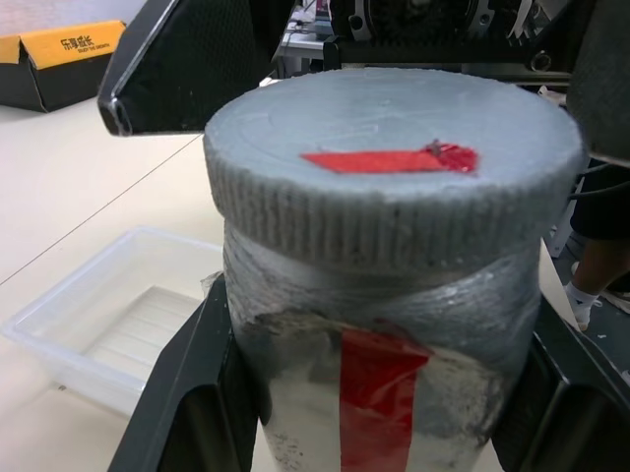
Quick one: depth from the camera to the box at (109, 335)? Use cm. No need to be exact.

25 centimetres

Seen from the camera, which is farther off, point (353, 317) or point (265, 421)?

Point (265, 421)

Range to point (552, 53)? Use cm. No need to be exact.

9 centimetres

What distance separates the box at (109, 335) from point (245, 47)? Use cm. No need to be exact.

23 centimetres

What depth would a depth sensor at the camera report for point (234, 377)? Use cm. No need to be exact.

6 centimetres

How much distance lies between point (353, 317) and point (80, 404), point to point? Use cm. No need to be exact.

23 centimetres

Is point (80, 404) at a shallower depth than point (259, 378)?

No

